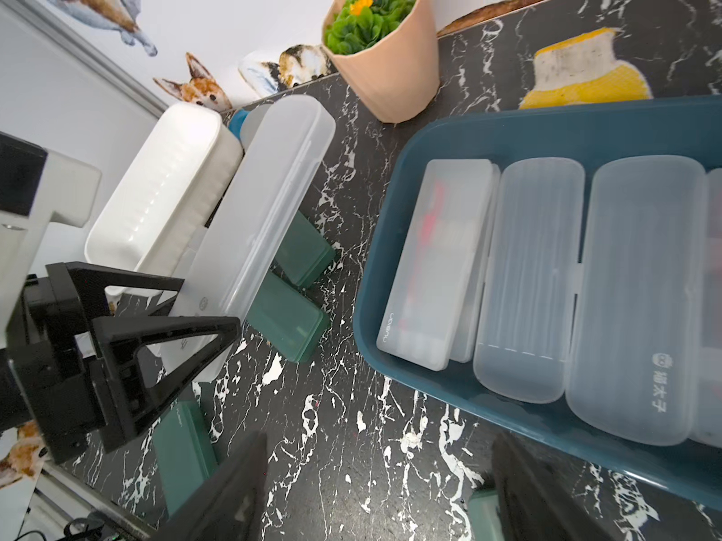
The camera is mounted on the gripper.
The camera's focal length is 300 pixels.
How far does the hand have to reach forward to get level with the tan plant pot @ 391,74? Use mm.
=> About 354 mm, forward only.
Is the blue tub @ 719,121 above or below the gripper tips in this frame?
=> The blue tub @ 719,121 appears above the gripper tips in the frame.
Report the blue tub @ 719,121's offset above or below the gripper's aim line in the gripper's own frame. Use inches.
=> Move the gripper 3.2 in up.
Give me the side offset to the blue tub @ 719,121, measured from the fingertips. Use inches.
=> It comes to 10.0 in right.
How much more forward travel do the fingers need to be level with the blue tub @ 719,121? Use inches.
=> Around 7.5 in forward.
